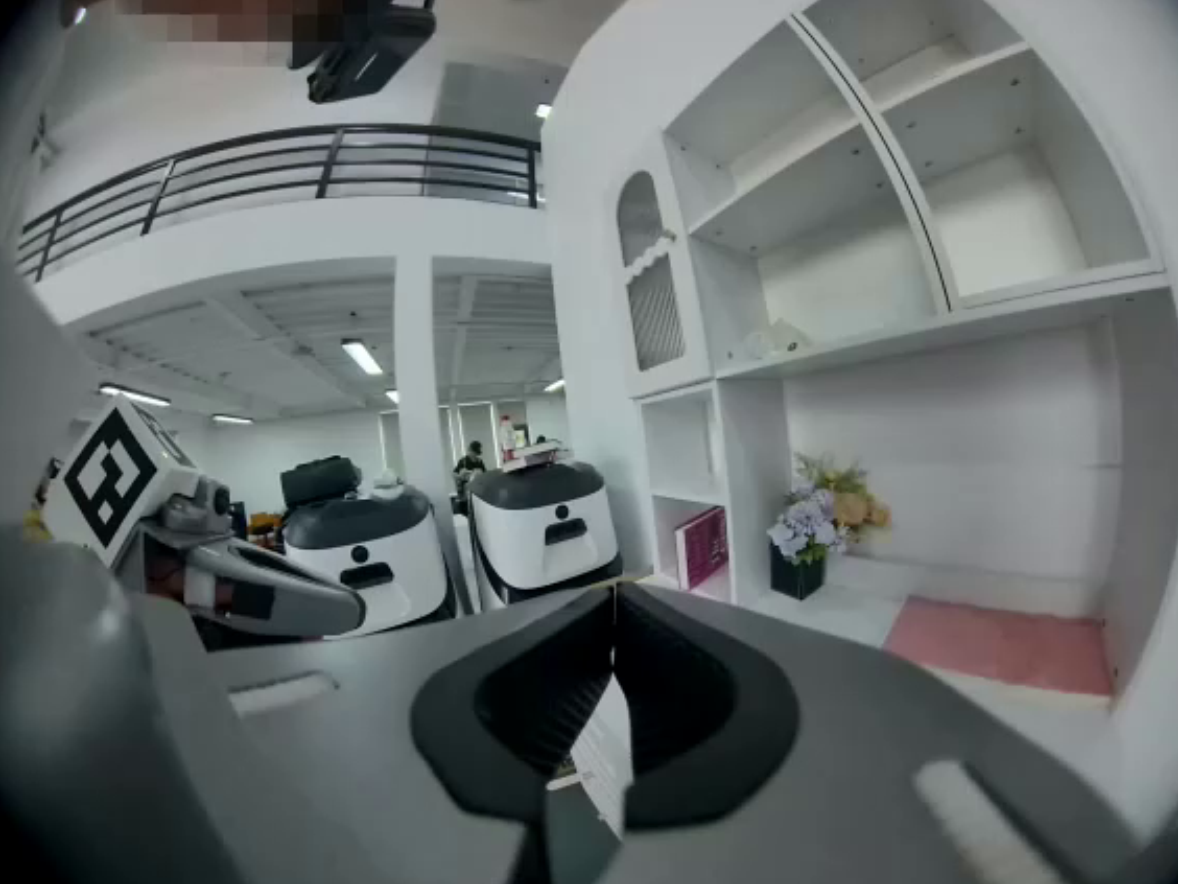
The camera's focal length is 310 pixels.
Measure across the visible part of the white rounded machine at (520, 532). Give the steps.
Real span ≈ 55.1 cm
Opposite edges: (472, 543), (609, 514)
Apparent span = √((609 - 472)² + (543 - 514)²) = 140 px
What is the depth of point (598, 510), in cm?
120.8
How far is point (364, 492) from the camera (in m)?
0.925
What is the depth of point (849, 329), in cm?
57.6
